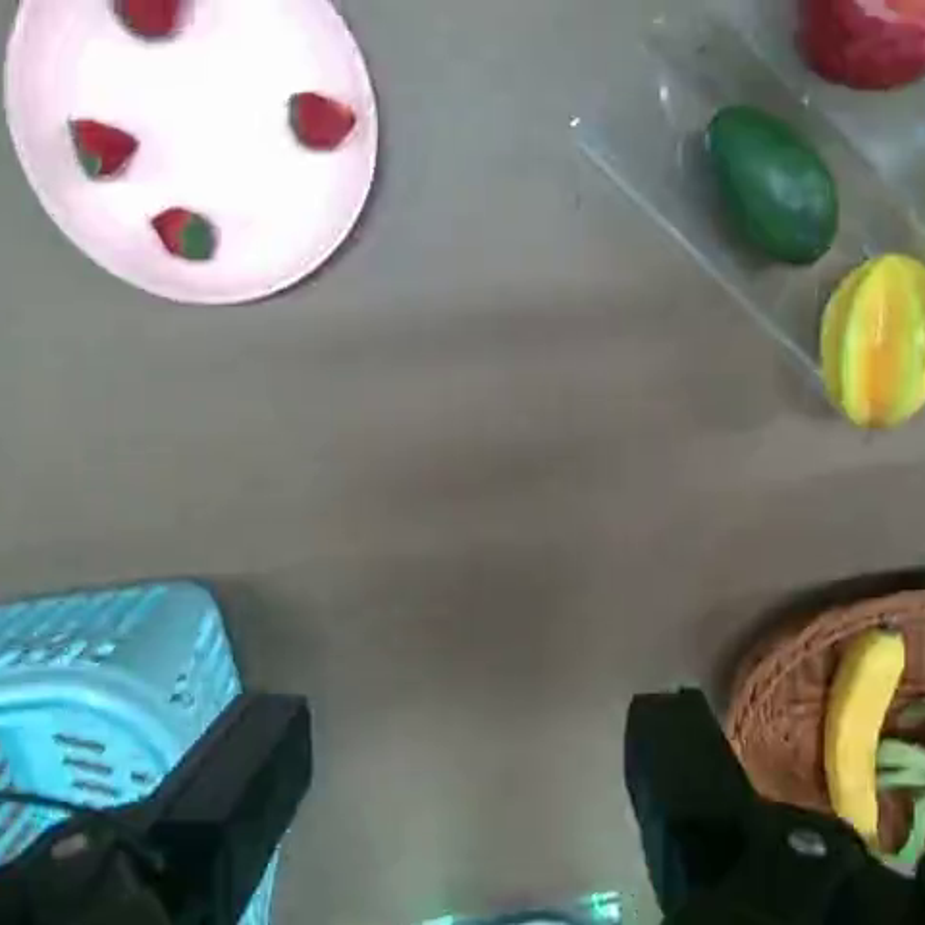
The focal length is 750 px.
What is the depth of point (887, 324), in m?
0.43
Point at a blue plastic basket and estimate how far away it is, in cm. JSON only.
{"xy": [76, 698], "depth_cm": 35.1}
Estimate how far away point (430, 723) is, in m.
0.59
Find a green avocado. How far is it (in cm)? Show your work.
Pixel: (777, 187)
Endpoints: (746, 106), (805, 263)
Size in pixels = sqrt((805 - 746)**2 + (263 - 106)**2) = 168 px
True size ~ 9.1 cm
Distance = focal length * true size / size in pixels = 750 * 9.1 / 168 = 40.6 cm
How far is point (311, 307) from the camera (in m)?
0.48
